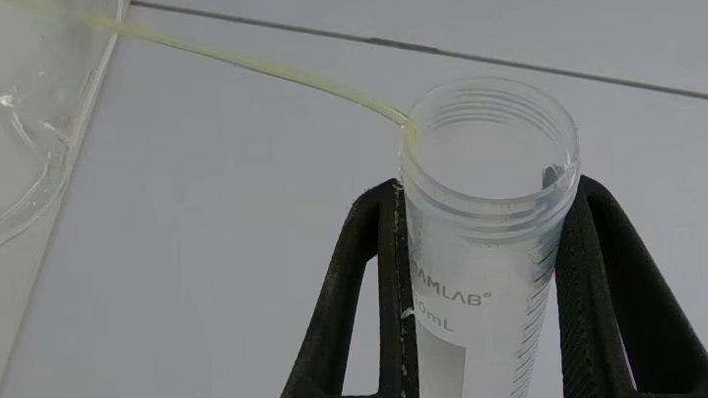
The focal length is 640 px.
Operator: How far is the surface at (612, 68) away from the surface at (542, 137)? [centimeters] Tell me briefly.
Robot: The estimated distance from the surface at (542, 137) to the surface at (612, 68) is 31.2 centimeters.
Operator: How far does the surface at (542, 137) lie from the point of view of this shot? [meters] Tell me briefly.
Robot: The distance between the lens and the surface at (542, 137) is 0.153 meters.
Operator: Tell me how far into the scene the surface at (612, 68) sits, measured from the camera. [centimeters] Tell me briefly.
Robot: From the viewpoint of this photo, the surface at (612, 68) is 42.6 centimeters away.
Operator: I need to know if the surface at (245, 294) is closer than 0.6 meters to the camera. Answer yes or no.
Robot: Yes.
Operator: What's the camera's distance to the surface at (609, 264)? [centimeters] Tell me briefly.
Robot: The surface at (609, 264) lies at roughly 13.3 centimeters from the camera.
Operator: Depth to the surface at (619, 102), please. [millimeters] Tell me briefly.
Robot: The range from the camera to the surface at (619, 102) is 416 millimeters.
